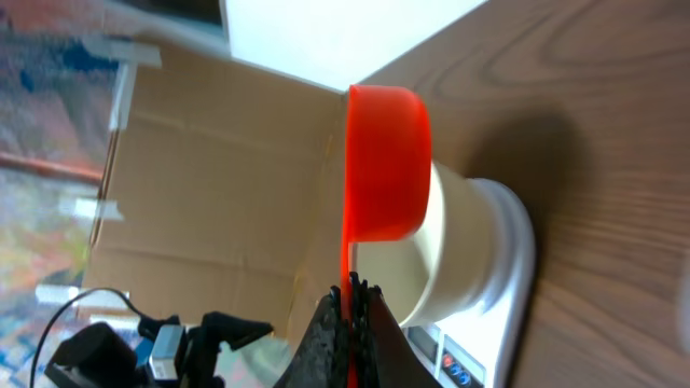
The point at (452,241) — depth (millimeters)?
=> The point at (452,241) has a depth from the camera of 262 millimeters.
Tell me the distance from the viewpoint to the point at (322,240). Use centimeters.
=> The z-distance from the camera to the point at (322,240) is 94.7 centimeters.
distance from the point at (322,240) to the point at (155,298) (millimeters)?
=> The point at (322,240) and the point at (155,298) are 548 millimeters apart.
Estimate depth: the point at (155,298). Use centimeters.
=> The range from the camera to the point at (155,298) is 104.2 centimeters.
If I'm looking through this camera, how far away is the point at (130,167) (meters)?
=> The camera sees the point at (130,167) at a depth of 0.984 meters.
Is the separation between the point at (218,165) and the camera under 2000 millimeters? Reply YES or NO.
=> YES
